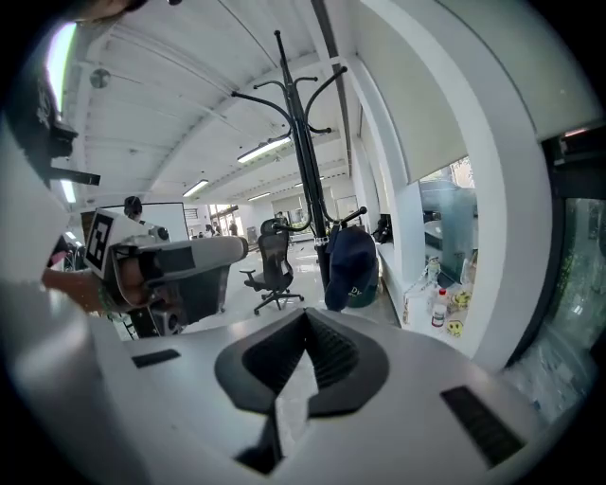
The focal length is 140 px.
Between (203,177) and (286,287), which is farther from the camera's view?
(203,177)

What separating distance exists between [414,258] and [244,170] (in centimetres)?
413.8

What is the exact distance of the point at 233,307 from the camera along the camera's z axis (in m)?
1.972

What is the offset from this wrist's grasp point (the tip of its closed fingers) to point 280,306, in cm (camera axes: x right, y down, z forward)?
(-31.4, 85.9, 173.6)

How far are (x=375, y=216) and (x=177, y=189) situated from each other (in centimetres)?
541.3

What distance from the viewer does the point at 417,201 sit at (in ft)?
2.907

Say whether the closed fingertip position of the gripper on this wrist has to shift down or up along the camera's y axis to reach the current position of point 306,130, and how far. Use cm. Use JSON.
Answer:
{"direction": "up", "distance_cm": 40.3}

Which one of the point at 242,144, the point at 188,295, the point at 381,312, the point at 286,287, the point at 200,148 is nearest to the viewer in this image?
the point at 188,295

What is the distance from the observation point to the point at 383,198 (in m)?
2.141

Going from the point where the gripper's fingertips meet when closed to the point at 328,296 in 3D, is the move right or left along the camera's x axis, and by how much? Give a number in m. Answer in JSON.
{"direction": "right", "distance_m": 0.082}

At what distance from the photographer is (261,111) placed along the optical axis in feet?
5.770

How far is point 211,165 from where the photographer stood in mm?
2952

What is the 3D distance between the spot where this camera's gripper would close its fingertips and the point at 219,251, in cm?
8.2

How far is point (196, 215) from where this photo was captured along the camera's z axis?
3.938 metres

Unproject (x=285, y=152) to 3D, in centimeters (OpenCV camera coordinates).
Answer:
(-45.2, -210.6, 314.0)

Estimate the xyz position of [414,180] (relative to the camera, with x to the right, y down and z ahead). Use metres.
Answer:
(0.745, -0.403, 0.788)

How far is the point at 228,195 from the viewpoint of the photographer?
4.086m

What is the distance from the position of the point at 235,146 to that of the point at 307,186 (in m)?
3.110

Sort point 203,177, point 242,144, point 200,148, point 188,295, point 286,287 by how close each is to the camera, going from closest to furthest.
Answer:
point 188,295 < point 286,287 < point 200,148 < point 242,144 < point 203,177

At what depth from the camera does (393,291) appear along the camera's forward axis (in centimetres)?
126.1

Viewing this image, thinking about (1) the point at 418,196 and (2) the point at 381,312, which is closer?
(1) the point at 418,196

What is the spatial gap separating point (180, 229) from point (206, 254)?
2.345 m

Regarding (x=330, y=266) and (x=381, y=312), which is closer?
(x=330, y=266)

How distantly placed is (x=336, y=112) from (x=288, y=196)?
2586 millimetres

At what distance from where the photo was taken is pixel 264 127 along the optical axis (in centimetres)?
219.7

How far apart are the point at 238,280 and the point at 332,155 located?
423.0 centimetres

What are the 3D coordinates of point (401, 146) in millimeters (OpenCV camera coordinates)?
(714, -691, 825)
